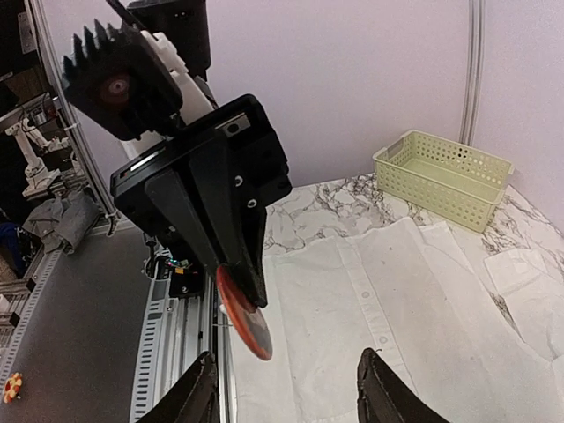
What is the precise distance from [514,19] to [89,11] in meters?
0.931

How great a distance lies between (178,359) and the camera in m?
0.414

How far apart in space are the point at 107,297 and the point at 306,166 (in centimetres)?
56.0

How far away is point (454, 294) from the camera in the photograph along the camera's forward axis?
41.7cm

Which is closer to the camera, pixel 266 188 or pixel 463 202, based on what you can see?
pixel 266 188

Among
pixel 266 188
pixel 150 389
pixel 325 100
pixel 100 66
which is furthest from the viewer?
pixel 325 100

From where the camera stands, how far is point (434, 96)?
68.2 centimetres

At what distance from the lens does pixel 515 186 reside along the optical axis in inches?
23.70

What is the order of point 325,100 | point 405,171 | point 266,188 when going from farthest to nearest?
point 325,100 → point 405,171 → point 266,188

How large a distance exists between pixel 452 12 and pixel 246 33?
507mm

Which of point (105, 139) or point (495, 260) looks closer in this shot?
point (495, 260)

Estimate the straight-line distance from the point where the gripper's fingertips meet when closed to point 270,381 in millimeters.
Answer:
317

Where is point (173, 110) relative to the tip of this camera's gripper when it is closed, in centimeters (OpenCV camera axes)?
(-4.9, -9.6, 2.7)

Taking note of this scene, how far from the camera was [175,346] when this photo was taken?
0.434 metres

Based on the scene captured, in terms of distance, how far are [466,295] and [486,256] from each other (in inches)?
4.32

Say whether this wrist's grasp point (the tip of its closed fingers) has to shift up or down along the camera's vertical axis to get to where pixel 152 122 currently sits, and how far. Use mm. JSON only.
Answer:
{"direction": "up", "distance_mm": 91}

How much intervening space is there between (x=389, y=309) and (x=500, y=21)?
0.700 metres

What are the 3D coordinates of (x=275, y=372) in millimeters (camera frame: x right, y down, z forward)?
(-11, 219, 366)

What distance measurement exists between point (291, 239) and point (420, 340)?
31.0cm

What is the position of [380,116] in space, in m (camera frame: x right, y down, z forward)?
(0.242, -0.233, 0.702)

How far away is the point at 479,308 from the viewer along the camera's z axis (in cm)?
38.5

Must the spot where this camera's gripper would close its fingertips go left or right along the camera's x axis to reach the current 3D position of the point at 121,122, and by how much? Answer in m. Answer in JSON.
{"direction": "left", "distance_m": 0.069}

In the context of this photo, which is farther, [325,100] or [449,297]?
[325,100]

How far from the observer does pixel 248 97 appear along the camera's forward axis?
15.7 centimetres

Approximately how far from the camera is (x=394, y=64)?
624mm

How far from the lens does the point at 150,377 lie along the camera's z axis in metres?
0.389

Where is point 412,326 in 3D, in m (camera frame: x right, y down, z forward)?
(0.189, 0.169, 0.388)
